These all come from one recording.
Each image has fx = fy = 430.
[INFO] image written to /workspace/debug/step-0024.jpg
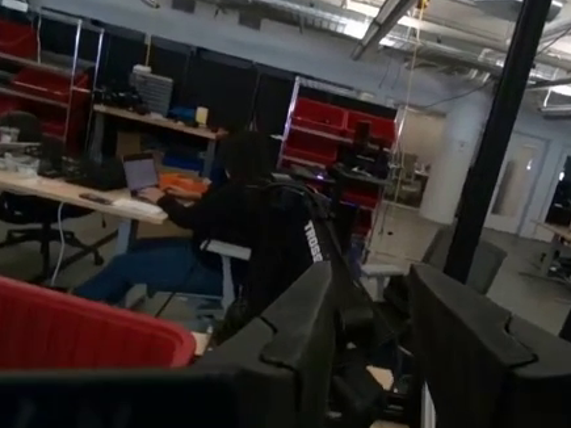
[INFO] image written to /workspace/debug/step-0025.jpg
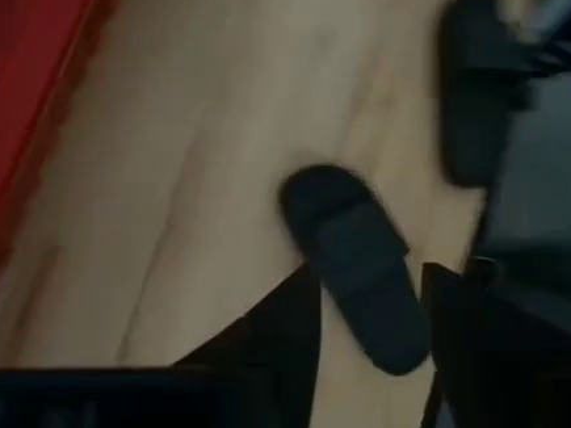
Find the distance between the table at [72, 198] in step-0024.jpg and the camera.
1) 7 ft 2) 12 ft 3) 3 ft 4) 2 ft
1

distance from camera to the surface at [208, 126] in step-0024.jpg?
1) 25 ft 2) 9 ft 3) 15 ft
3

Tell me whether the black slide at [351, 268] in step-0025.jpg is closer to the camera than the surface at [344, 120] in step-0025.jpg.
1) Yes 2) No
1

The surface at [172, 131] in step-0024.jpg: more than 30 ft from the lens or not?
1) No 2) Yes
1

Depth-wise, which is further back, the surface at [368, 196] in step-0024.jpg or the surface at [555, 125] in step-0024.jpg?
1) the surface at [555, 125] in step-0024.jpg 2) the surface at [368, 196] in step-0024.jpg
1

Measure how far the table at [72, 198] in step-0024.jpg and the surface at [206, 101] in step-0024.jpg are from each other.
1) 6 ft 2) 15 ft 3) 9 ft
3

